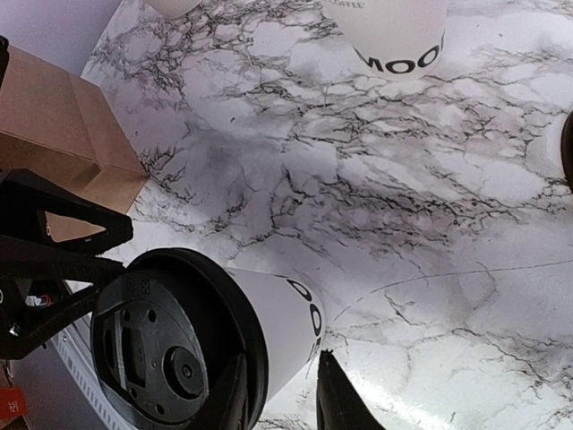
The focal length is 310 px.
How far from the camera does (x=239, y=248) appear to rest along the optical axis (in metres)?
0.23

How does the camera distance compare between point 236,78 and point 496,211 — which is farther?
point 236,78

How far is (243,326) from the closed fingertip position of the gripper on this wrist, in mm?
20

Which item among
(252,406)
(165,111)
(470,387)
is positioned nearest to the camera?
(252,406)

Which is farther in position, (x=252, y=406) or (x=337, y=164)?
(x=337, y=164)

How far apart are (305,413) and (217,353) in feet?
0.46

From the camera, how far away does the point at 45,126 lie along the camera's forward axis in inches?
8.46

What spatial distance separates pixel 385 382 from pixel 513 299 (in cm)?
9.4

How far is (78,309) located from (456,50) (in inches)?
11.02

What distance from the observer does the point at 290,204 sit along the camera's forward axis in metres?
0.22

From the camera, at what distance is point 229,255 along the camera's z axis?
237 mm

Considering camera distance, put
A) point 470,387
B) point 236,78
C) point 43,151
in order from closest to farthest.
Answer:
point 470,387
point 43,151
point 236,78

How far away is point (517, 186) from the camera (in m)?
0.15

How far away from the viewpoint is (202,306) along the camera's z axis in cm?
9.9

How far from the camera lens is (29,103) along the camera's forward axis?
217mm

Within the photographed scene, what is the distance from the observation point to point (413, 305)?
16.9 cm

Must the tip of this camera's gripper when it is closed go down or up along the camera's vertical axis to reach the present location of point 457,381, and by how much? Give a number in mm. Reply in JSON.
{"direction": "down", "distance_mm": 50}

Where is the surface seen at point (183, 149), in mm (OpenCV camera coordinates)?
(-92, -60, 283)

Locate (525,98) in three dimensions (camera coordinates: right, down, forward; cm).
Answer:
(16.3, -7.5, 15.0)

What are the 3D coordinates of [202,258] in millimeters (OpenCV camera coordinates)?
(-29, 17, 113)

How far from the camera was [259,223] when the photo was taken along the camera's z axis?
22.9 centimetres

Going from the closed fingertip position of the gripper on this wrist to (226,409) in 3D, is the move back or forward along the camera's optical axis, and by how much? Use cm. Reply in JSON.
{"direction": "back", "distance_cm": 3.0}

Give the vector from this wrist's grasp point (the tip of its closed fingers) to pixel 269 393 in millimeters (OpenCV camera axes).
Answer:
(-5, 18, 12)

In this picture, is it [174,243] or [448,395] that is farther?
[174,243]

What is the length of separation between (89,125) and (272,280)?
27.3cm

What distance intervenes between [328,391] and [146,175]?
0.29 metres

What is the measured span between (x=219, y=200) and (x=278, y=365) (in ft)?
0.53
